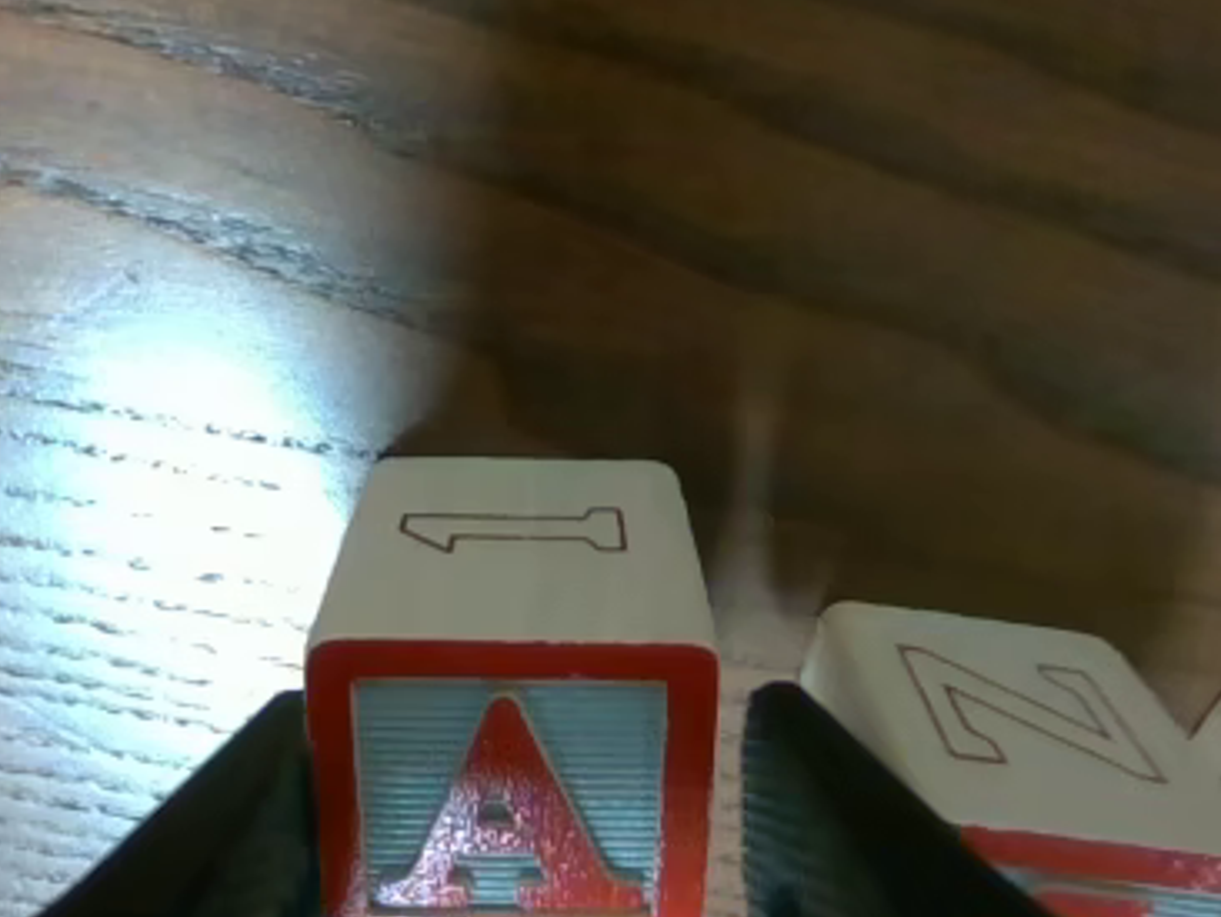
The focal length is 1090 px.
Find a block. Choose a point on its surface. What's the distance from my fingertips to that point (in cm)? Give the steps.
Where the fingertips would meet: at (521, 773), depth ≈ 9.5 cm
Block: at (515, 658), depth ≈ 7.7 cm
Ahead = object depth - fingertip depth = 7.7 - 9.5 = -1.8 cm
Right of the fingertips ≈ 0.0 cm
Down from the fingertips ≈ -1.5 cm
Straight-line distance = sqrt(ahead^2 + right^2 + down^2) = sqrt((-1.8)^2 + 0.0^2 + (-1.5)^2) = 2.3 cm
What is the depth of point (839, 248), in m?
0.098
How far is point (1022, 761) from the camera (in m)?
0.088
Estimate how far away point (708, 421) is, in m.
0.104
